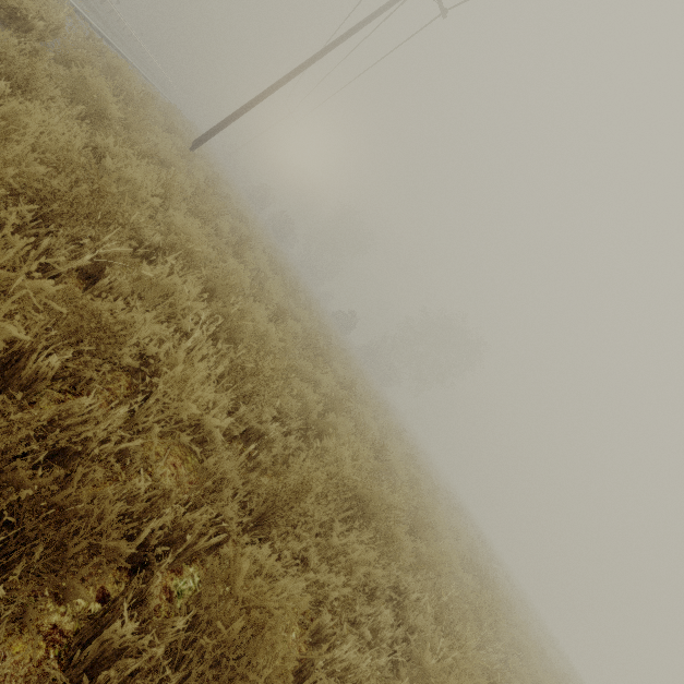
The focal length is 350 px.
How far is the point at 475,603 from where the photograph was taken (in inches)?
242

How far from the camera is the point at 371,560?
2.83 metres

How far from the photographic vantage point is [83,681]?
1.18 m

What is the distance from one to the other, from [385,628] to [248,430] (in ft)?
7.09

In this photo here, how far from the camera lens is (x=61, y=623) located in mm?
1329

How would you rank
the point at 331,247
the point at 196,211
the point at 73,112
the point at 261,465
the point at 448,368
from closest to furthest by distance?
the point at 261,465 → the point at 73,112 → the point at 196,211 → the point at 448,368 → the point at 331,247

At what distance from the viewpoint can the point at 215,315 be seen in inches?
143

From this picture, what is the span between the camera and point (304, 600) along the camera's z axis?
50.8 inches

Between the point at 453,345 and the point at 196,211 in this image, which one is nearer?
the point at 196,211

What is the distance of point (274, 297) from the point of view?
8.04m

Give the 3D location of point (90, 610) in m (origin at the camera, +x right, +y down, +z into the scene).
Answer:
(-1.04, 1.10, 1.44)

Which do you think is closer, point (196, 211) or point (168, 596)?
point (168, 596)

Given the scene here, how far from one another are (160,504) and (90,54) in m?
9.26

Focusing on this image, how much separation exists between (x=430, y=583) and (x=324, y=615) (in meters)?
2.94

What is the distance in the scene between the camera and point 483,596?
726 cm

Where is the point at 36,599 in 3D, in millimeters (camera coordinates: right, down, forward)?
(-1144, 964, 1307)

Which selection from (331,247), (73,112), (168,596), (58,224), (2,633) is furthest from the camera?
(331,247)

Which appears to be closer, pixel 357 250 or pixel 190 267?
pixel 190 267
